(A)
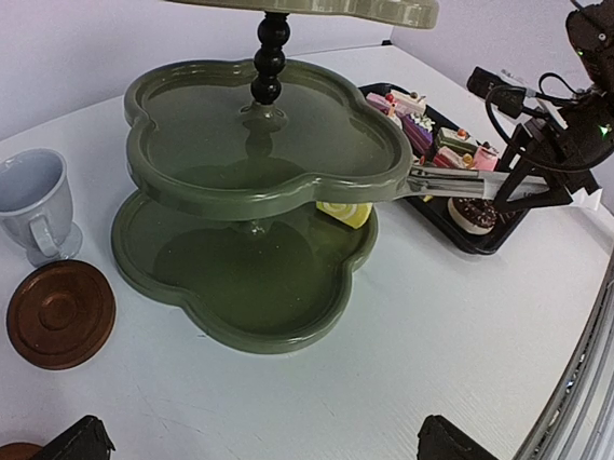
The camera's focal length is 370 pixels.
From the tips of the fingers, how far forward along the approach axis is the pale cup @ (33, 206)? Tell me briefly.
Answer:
About 184 mm along the axis.
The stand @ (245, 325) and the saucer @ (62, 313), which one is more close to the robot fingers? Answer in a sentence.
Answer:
The answer is the stand.
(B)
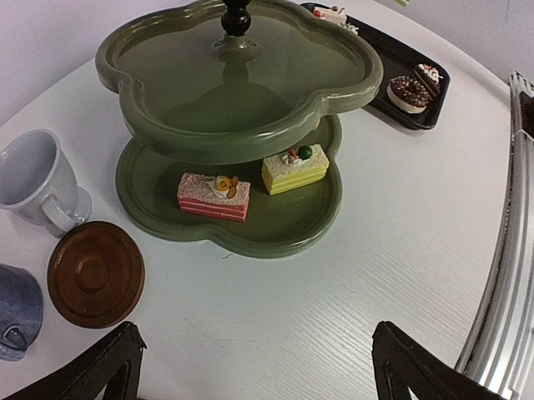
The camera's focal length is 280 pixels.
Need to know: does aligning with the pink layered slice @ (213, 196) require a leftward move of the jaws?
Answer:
Yes.
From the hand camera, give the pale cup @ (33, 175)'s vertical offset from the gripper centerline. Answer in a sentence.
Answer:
The pale cup @ (33, 175) is 8 mm up.
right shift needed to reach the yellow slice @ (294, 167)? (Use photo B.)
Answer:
Yes.
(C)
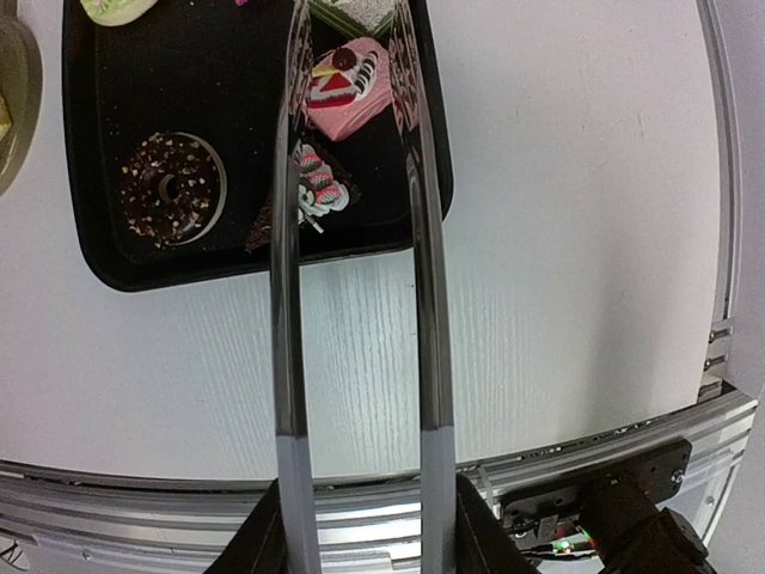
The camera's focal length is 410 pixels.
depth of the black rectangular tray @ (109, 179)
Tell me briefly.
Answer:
236 mm.
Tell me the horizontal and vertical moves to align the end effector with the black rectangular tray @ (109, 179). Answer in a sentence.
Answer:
The offset is 179 mm left and 50 mm up.
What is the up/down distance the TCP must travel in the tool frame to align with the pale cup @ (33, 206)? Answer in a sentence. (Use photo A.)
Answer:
Shift 13 mm up to line up.
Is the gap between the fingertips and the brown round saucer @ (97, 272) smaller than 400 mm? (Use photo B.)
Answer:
Yes.
